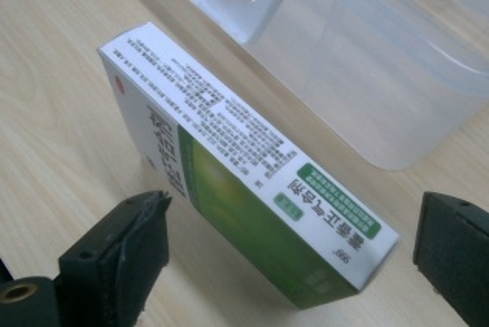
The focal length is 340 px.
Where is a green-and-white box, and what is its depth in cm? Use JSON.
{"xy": [242, 166], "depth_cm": 12.1}
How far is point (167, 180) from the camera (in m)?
0.21
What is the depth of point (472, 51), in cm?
31.2
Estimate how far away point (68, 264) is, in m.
0.06
